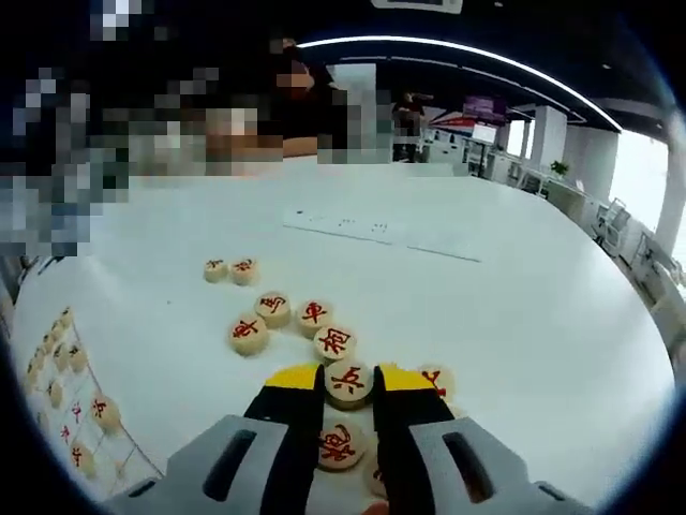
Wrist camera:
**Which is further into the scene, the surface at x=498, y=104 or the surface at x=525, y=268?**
The surface at x=498, y=104.

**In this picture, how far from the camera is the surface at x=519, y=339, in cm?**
Approximately 13.0cm.

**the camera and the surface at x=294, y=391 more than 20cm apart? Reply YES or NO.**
NO.

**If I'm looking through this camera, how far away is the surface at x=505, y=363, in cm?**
Approximately 11.5cm.

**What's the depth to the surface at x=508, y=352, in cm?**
Approximately 12.2cm.

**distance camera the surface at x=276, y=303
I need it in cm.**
Approximately 15.0cm.

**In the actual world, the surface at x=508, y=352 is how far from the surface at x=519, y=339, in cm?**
Approximately 2.0cm.

